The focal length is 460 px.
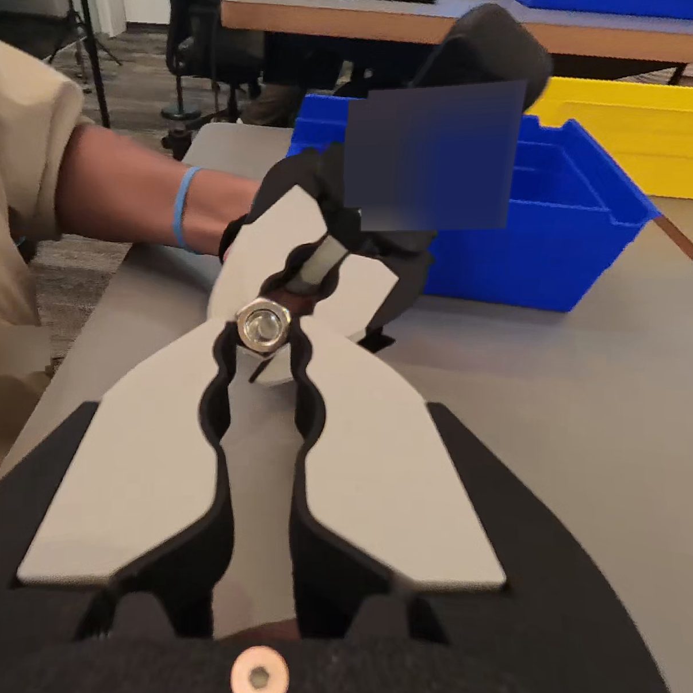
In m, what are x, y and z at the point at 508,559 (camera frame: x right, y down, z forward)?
(0.022, 0.030, 0.070)

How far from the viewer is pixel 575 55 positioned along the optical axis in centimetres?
73.5

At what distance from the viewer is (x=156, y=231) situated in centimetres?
38.4

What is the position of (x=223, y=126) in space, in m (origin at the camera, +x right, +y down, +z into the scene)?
(-0.196, -0.337, 0.700)

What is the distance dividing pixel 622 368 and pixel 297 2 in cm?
63.8

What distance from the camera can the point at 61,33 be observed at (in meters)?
3.412

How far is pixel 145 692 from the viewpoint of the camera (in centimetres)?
4.4

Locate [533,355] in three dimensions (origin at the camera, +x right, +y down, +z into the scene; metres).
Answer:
(0.145, 0.009, 0.409)

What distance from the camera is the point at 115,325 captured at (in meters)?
0.352

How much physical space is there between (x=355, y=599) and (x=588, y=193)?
0.486 meters

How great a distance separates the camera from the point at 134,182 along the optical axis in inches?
14.72

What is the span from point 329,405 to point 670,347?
0.441 metres

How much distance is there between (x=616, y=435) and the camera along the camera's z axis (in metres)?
0.359

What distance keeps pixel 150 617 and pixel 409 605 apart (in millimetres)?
34

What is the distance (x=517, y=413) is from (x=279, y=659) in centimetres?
33.3

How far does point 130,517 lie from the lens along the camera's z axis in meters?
0.065

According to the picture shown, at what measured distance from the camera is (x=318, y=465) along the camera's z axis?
0.262ft
